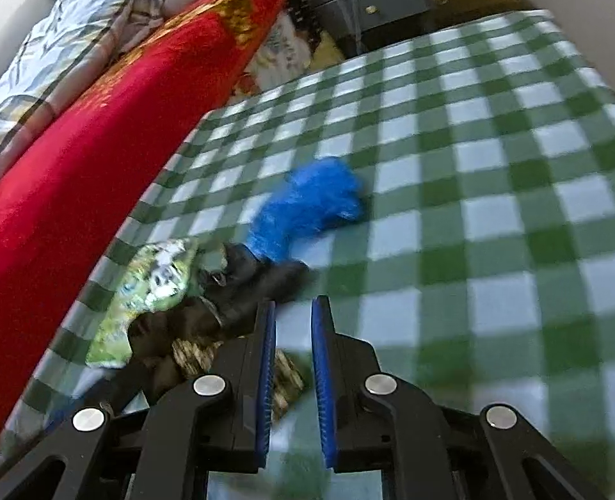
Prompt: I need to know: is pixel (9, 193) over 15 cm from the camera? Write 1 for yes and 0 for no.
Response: 1

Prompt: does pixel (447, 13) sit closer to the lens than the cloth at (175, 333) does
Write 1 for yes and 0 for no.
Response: 0

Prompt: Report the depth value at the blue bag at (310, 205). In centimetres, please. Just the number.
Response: 25.8

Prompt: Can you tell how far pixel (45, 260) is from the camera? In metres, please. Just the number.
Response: 0.321

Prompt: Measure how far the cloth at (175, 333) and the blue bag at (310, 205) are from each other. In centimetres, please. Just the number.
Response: 11.9

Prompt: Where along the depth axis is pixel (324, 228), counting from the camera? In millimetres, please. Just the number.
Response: 270

